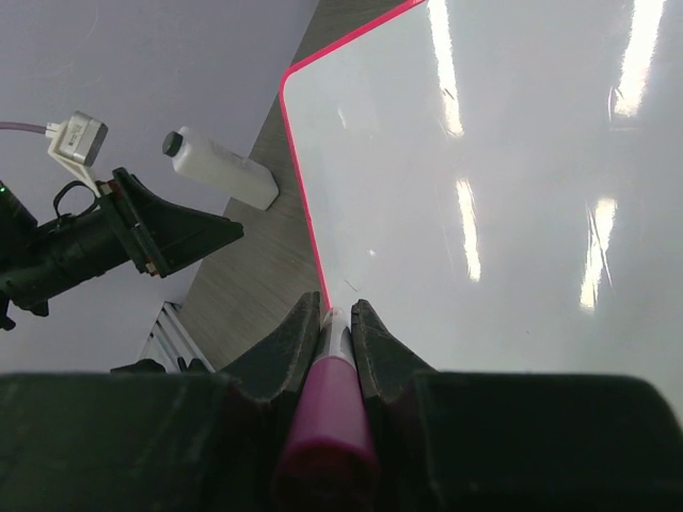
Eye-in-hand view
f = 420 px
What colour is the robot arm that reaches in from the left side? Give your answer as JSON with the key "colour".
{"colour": "black"}
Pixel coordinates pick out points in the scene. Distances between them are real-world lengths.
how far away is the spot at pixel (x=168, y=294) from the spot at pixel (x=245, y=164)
14.8in
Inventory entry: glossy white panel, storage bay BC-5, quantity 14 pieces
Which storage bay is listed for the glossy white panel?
The glossy white panel is listed in storage bay BC-5.
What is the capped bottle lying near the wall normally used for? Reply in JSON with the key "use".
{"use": "holding liquid"}
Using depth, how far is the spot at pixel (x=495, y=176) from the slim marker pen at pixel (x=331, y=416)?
9.7in
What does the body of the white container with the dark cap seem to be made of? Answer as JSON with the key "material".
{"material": "plastic"}
